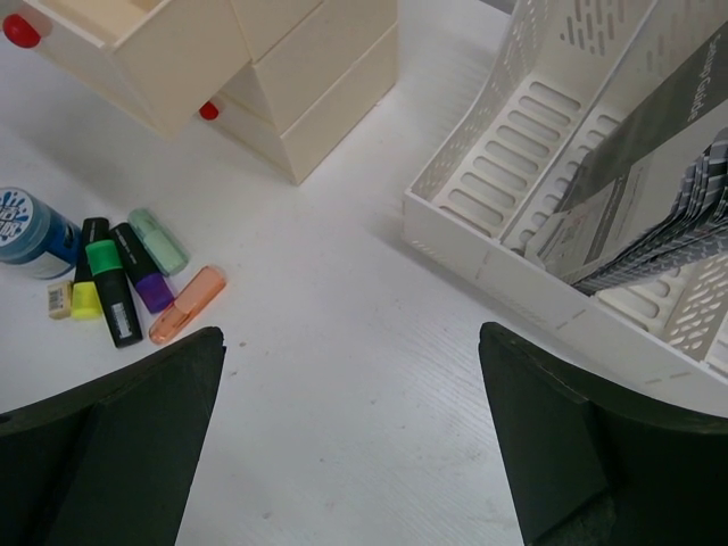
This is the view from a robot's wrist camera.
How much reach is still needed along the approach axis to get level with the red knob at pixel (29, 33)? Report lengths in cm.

approximately 21.5 cm

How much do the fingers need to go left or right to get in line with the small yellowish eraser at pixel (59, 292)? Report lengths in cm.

left 28.5 cm

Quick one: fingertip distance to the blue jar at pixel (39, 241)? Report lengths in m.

approximately 0.382 m

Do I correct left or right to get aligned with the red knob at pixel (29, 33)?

left

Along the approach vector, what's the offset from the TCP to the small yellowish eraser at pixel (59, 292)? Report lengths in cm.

approximately 18.0 cm

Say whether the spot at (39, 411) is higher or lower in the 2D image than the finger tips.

lower

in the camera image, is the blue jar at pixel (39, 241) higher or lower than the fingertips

higher

